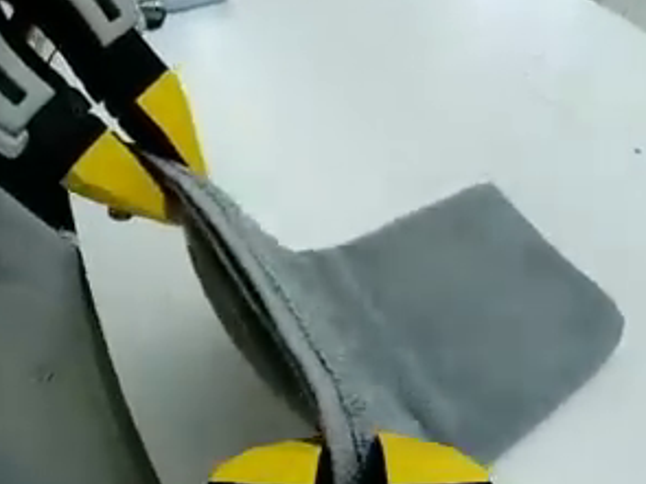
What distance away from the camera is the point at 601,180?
1.400 ft

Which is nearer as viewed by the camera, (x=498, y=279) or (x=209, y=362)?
(x=209, y=362)

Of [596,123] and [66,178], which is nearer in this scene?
[66,178]

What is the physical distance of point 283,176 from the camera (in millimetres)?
403

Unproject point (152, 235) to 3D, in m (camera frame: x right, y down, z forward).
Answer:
(-0.137, -0.005, 0.354)

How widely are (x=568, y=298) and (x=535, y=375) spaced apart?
78mm

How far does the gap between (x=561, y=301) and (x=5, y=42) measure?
0.374 metres

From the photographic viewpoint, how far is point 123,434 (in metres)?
0.254

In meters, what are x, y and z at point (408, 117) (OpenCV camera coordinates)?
(0.091, -0.133, 0.476)

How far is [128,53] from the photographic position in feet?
0.517

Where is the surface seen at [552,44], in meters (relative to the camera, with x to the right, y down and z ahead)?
(0.388, -0.334, 0.666)

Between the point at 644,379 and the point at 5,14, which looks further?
the point at 644,379

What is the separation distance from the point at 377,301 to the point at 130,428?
0.188 meters

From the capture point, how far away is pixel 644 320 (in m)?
0.312

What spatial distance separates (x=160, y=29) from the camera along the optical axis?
0.616 meters

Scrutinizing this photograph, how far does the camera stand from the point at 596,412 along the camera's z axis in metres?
0.264

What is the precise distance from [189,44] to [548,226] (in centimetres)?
50.4

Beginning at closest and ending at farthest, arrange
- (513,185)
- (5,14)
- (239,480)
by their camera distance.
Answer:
(239,480) → (5,14) → (513,185)

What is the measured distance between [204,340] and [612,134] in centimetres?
52.1

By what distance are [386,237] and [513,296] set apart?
10.8 cm

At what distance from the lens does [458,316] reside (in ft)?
1.024

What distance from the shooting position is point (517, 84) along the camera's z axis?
549mm

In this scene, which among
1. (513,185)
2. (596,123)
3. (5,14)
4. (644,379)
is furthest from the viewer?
(596,123)
